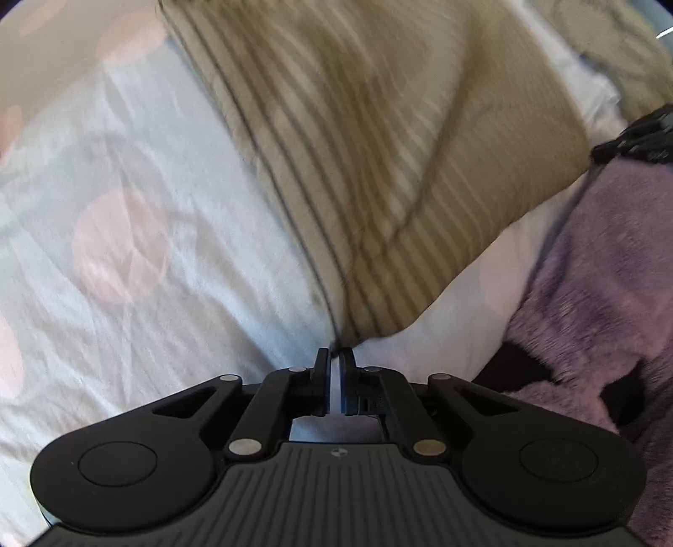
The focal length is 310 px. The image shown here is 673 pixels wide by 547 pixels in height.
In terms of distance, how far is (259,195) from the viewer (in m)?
0.18

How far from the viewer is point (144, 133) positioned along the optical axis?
16.2cm

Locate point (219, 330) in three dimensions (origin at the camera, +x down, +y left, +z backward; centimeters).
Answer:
(2.7, 6.7, -16.9)

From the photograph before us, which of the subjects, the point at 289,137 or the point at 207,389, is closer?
the point at 207,389

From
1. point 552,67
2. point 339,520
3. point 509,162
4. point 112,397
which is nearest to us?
point 339,520

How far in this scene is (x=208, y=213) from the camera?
0.561 ft

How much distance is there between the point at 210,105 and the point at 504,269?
24.1 cm

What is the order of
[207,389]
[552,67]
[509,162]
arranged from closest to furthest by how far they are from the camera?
1. [207,389]
2. [509,162]
3. [552,67]

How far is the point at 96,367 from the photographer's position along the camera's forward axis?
14.8 cm

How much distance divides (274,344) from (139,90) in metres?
0.20

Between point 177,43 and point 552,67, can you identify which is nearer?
point 177,43

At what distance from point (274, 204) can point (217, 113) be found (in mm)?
78

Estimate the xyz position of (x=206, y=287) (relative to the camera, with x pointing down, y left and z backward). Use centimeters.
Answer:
(0.2, 7.5, -16.9)

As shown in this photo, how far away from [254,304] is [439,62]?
0.743ft

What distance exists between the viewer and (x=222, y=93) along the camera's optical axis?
0.15 meters

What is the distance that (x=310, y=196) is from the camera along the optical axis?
0.17 m

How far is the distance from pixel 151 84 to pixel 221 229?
129 mm

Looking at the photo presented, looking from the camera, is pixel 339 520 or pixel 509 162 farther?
pixel 509 162

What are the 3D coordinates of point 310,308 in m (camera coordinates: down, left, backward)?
(0.014, 0.015, -0.177)

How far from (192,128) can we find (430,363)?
0.22 metres

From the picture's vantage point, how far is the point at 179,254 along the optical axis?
0.546ft

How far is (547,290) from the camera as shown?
207mm

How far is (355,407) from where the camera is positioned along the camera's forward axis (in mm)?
109
